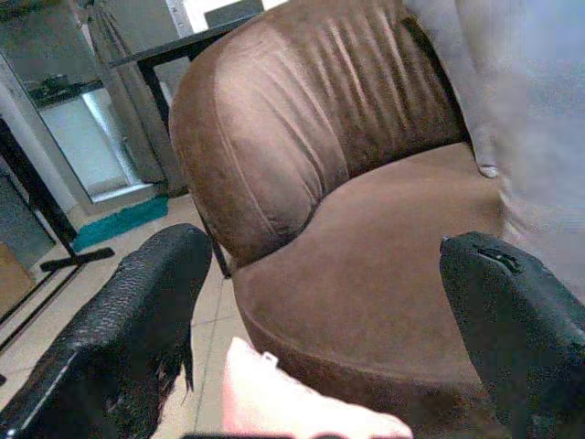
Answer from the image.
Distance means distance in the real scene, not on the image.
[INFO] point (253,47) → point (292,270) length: 41.9 cm.
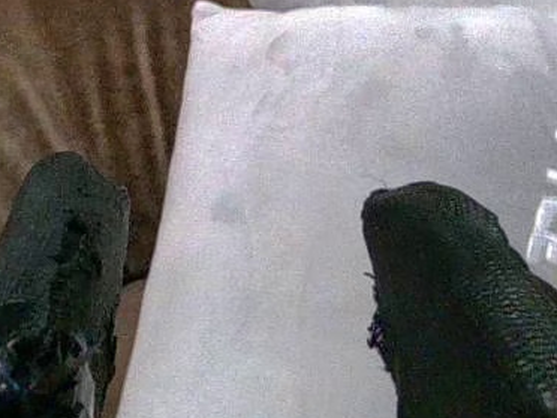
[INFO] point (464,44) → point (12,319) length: 32.6 cm.
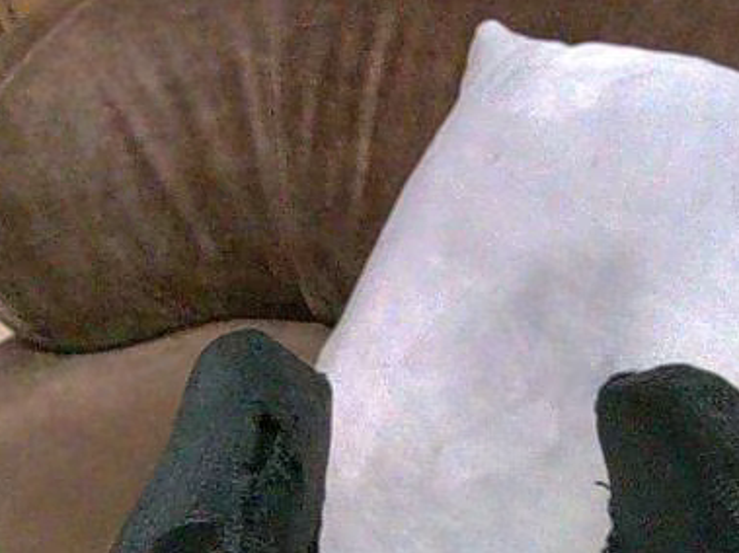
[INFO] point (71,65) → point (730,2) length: 50.2 cm.
